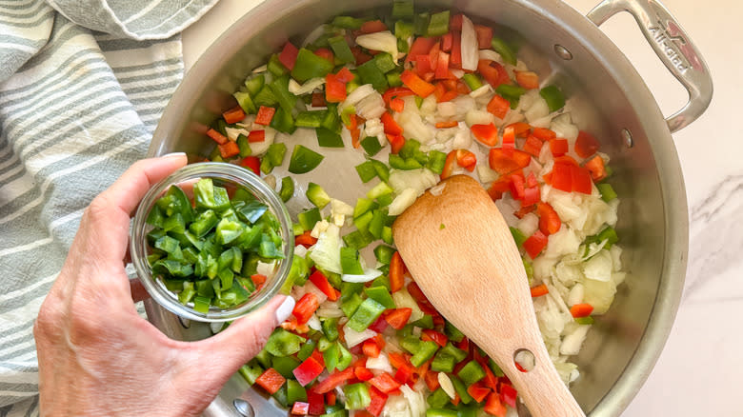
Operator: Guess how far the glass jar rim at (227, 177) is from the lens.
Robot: 38.7 cm
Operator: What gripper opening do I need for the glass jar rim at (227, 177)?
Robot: 6.9 cm
